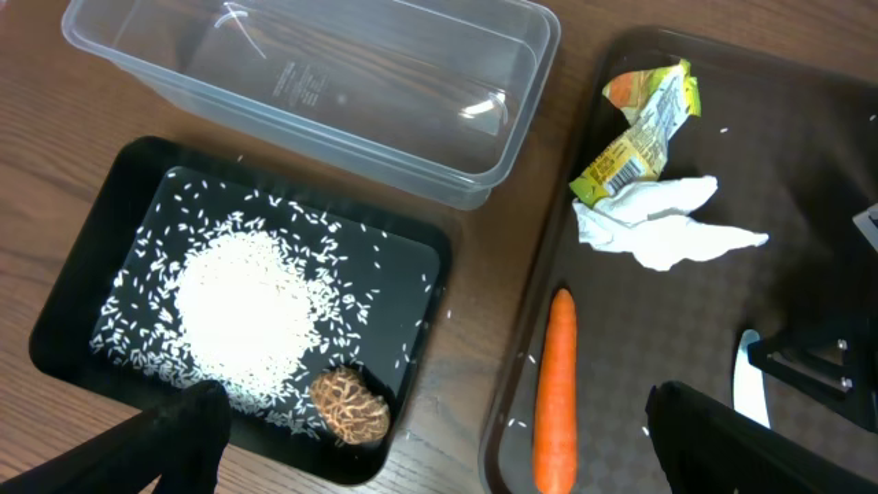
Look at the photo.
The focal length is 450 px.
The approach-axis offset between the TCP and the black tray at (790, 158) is 28.9 cm.
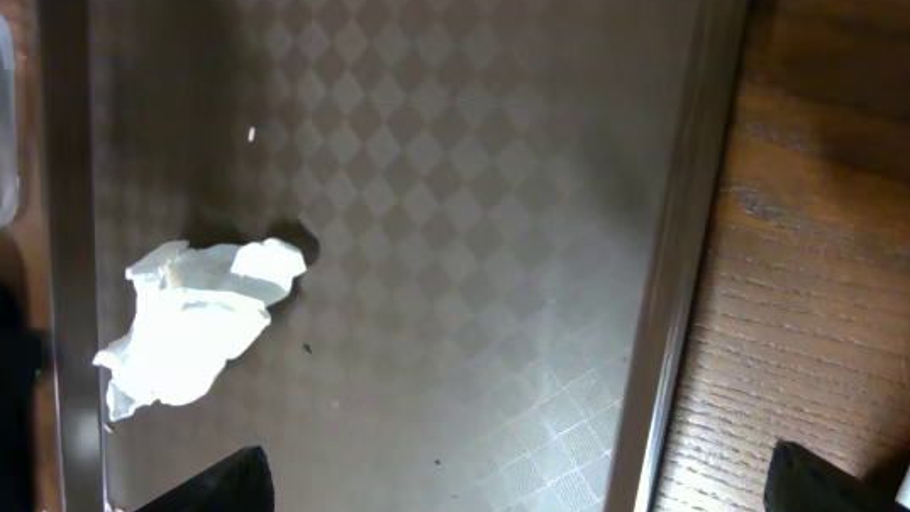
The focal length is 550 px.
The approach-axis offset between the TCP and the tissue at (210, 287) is 12.6 cm.
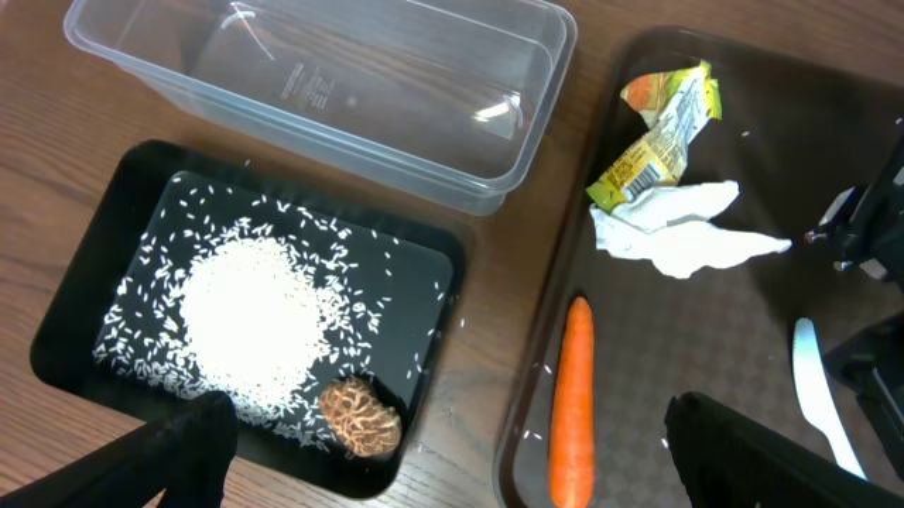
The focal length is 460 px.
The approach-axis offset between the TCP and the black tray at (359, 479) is 14.7 cm.
